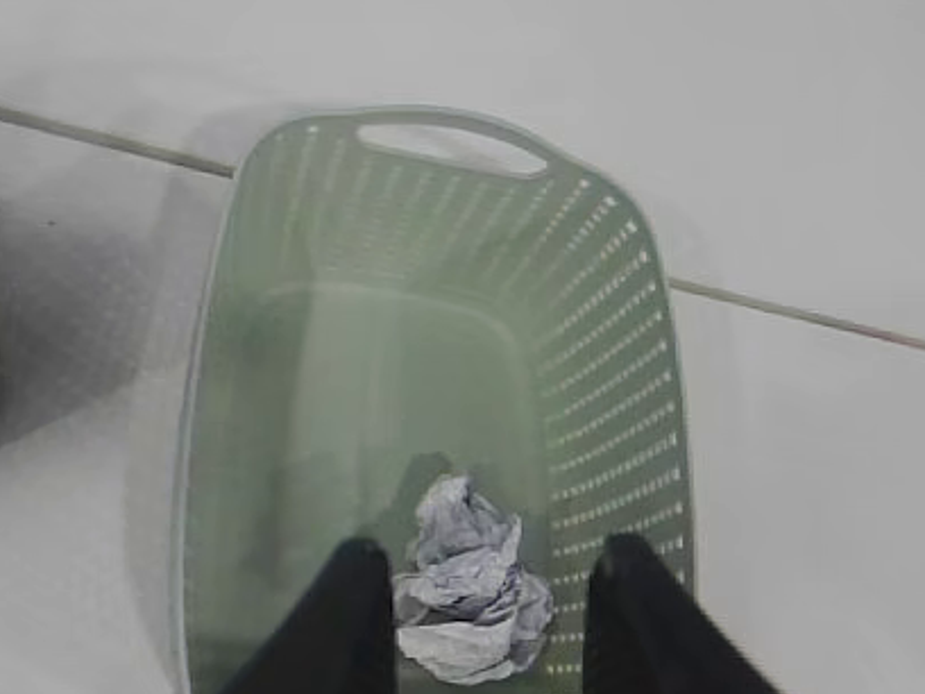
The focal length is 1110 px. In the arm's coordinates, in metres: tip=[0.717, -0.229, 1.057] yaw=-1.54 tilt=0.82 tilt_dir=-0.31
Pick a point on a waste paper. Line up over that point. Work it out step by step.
Waste paper: at (468, 608)
Where the gripper would land: (193, 675)
Error right in the picture: about 0.081 m
Error up in the picture: about 0.019 m
Picture right, in the arm's axes = (cos(yaw), sin(yaw)) = (cos(-1.54), sin(-1.54)) = (0.031, -1.000)
Picture up, in the arm's axes = (-sin(yaw), cos(yaw)) = (1.000, 0.031)
Move = error right * picture right + error up * picture up = 0.081 * (0.031, -1.000) + 0.019 * (1.000, 0.031) = (0.022, -0.080) m
New position = tip + move = (0.717, -0.229) + (0.022, -0.080) = (0.739, -0.309) m
Distance to move = sqrt(0.022^2 + (-0.080)^2) = 0.083 m
Lined up before moving (within 0.02 m)? 0.083 >= 0.02, so no
